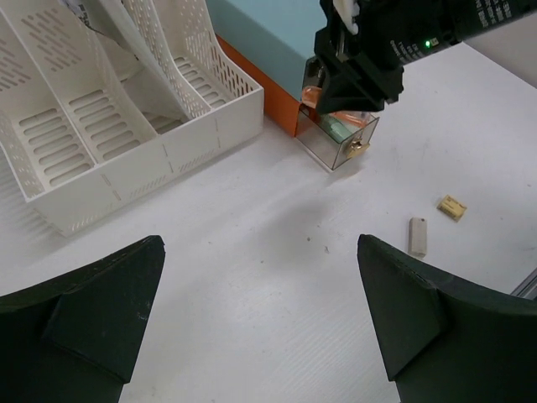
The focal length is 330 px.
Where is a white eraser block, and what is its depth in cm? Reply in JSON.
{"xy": [418, 224], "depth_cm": 44.7}
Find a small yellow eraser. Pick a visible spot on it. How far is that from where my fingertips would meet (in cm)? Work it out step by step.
Where the fingertips would meet: at (257, 242), depth ≈ 14.9 cm
Small yellow eraser: at (448, 206), depth ≈ 46.3 cm
Forward = object depth - fingertip depth = 46.3 - 14.9 = 31.4 cm
Right of the fingertips ≈ 25.8 cm
Down from the fingertips ≈ -1.7 cm
Straight-line distance = √(forward² + right² + down²) = √(31.4² + 25.8² + (-1.7)²) = 40.7 cm
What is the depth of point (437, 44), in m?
0.238
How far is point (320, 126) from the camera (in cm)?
45.7
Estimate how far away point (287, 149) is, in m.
0.519
